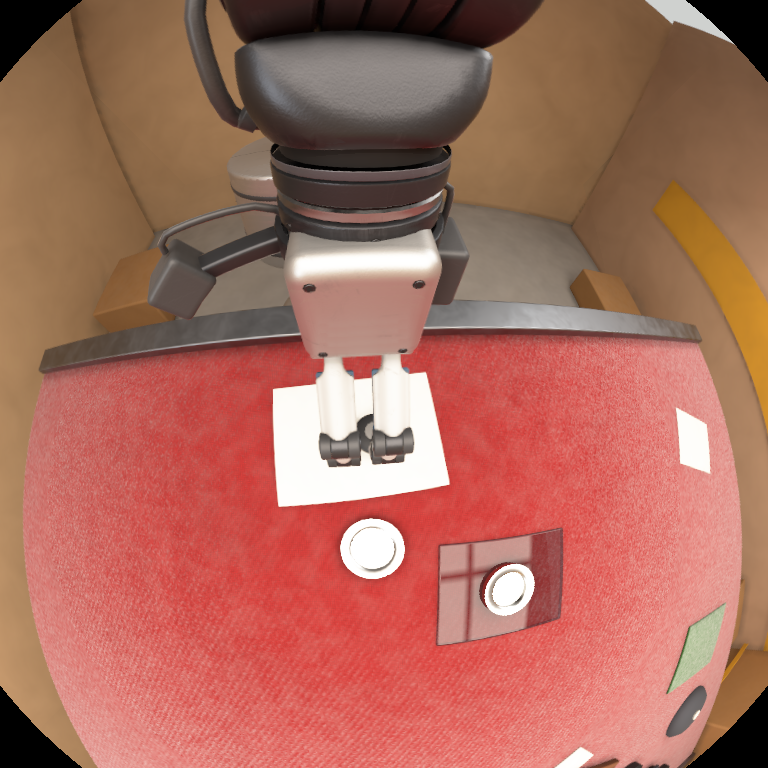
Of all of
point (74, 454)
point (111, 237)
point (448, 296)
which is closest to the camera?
point (448, 296)

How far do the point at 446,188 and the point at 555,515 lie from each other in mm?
593

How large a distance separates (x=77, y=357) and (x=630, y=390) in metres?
1.530

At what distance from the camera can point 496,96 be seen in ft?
3.947

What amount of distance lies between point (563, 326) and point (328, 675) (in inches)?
35.31

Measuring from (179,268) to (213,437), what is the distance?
0.497m

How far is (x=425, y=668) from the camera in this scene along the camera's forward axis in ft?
1.127

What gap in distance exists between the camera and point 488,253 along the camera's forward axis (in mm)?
1859

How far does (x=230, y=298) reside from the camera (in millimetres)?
1552

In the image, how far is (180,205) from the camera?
5.610ft

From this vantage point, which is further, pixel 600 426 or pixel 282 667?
pixel 600 426

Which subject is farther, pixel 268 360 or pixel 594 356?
pixel 594 356

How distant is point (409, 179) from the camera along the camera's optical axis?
0.228ft

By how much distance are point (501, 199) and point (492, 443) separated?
244.1 centimetres

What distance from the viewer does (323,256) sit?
82 mm

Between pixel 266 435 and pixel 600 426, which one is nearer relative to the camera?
pixel 266 435

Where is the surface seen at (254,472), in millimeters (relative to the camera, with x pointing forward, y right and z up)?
(474, -231, -158)

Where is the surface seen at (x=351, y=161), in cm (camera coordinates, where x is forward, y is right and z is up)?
(6.3, -0.9, 6.0)

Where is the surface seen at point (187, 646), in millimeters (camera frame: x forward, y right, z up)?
(310, -377, -504)

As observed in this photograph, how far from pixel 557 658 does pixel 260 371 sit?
0.872 metres

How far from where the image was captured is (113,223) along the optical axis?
1255 mm

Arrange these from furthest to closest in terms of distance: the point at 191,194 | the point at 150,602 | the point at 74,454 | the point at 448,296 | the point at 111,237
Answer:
the point at 191,194 → the point at 111,237 → the point at 74,454 → the point at 150,602 → the point at 448,296

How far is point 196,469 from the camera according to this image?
463 mm
